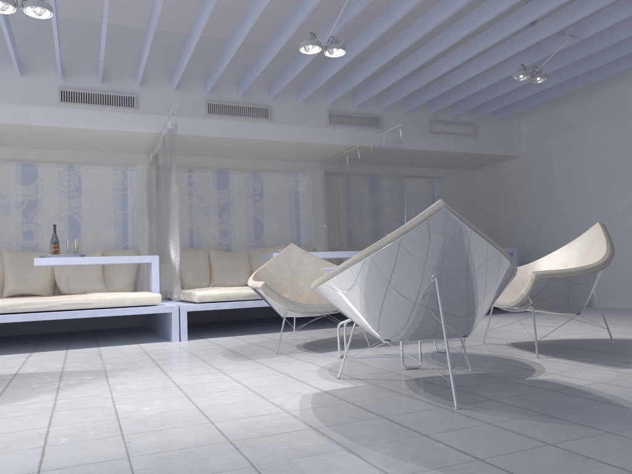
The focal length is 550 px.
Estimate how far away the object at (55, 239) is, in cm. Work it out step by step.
Edges: (54, 224), (54, 254)
Physical size: about 27.9 cm
Size in the image = 254 - 224 = 30 px
Distance from the camera = focal length * physical size / size in the image = 550 * 27.9 / 30 = 511.5 cm
